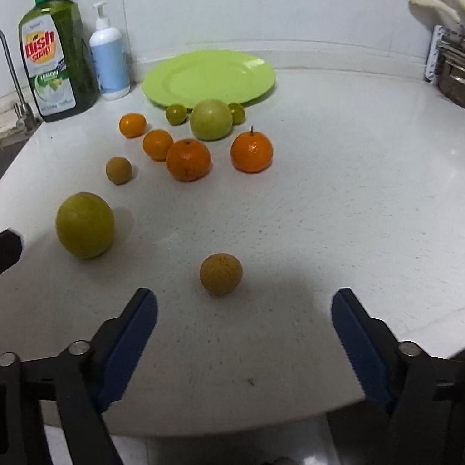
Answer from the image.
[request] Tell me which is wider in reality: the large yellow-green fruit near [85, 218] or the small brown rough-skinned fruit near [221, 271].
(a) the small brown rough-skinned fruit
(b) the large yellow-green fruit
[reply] b
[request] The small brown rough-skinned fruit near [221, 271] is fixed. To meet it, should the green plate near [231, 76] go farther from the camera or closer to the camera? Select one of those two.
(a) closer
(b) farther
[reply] a
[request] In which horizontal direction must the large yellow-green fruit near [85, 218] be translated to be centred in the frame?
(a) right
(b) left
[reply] a
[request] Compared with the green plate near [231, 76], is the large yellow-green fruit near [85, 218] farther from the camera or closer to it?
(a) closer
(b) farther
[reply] a
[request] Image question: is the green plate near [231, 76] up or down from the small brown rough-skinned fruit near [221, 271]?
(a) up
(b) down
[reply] a
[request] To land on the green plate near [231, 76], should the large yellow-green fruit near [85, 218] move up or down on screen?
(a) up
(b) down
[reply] a
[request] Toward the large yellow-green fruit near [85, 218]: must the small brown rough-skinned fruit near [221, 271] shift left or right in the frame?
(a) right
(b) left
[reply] b
